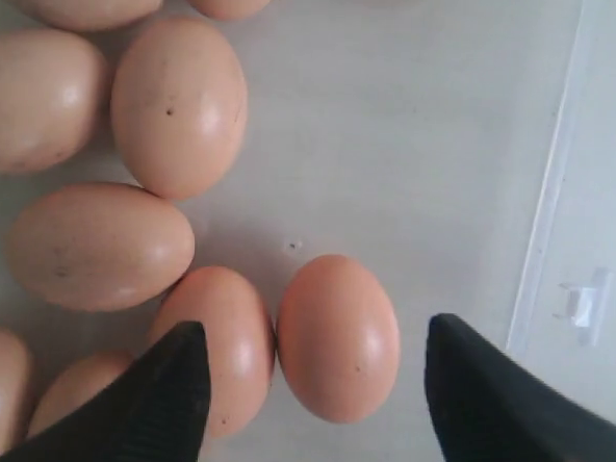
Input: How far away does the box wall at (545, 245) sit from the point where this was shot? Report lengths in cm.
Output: 21.7 centimeters.
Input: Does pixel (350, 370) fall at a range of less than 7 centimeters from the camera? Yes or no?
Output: No.
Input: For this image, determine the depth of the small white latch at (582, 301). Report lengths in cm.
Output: 22.4 centimeters.
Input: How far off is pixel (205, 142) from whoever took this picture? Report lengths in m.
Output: 0.153 meters.
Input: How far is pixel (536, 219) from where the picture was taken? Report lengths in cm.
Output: 21.5 centimeters.
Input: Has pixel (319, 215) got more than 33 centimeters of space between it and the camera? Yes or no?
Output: No.
